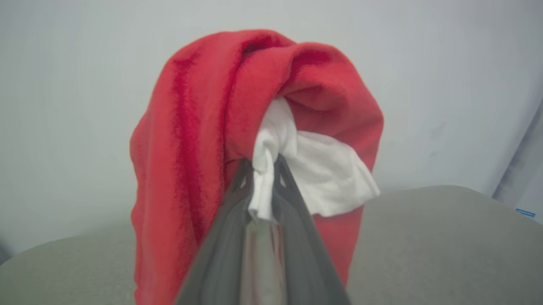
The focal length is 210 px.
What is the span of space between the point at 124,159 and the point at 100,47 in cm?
26.0

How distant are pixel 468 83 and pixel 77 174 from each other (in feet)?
3.862

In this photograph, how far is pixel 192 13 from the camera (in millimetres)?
432

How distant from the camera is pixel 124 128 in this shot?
0.492 metres

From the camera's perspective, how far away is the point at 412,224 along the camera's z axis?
414mm

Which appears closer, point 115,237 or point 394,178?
point 115,237

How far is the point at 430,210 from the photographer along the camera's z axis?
0.465 meters

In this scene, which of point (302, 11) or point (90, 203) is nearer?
point (302, 11)

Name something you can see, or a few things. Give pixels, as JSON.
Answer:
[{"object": "garment", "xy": [204, 140]}]

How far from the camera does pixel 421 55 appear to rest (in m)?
0.577

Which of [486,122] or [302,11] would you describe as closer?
[302,11]

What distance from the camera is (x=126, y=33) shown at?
42.3 cm

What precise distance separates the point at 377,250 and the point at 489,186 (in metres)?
0.948

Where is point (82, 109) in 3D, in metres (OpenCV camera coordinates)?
(-0.424, -0.084, 0.458)

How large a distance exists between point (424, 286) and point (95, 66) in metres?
0.722

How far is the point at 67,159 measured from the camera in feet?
1.619

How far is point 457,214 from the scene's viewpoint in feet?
1.500

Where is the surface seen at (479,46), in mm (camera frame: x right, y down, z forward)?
(652, -308, 604)
